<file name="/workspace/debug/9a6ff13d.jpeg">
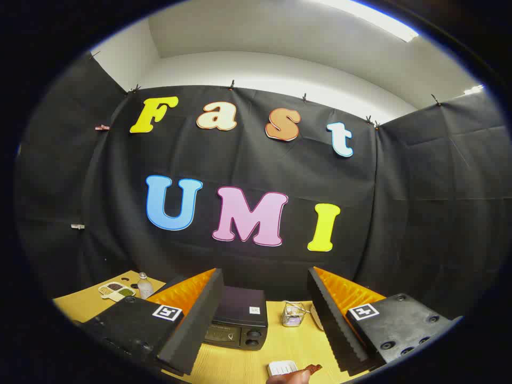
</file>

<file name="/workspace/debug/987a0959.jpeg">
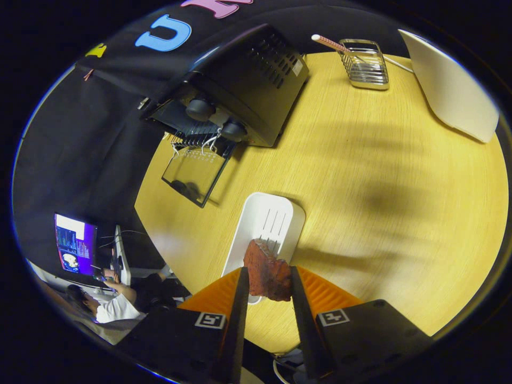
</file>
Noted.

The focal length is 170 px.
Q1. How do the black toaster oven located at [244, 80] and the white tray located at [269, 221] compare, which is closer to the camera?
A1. The black toaster oven

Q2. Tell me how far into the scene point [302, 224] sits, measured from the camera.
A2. About 23.4 cm

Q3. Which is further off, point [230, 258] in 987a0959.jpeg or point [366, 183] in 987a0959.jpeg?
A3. Point [230, 258] in 987a0959.jpeg

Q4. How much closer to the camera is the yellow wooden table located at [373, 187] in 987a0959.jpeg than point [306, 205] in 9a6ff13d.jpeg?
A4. 70.3 cm

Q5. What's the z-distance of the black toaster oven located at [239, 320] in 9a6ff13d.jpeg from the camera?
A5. About 32.4 cm

